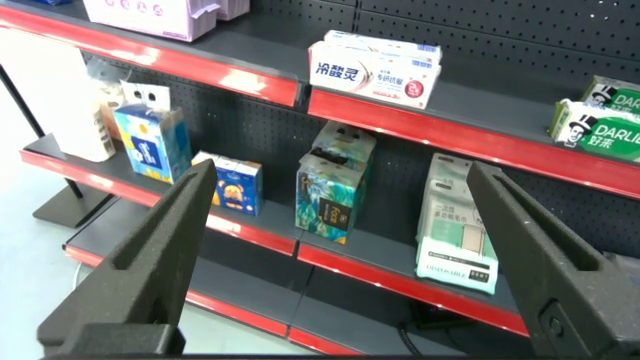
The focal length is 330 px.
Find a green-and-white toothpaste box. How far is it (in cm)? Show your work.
Pixel: (594, 129)
Opposite edges: (593, 152), (602, 106)
Size in the image = sqrt((602 - 593)^2 + (152 - 106)^2) = 47 px
Real size ≈ 6.3 cm
Depth = focal length * real size / size in the image = 330 * 6.3 / 47 = 44.2 cm
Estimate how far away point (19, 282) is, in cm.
113.3
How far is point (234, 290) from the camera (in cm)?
103.4
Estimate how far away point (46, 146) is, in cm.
90.6
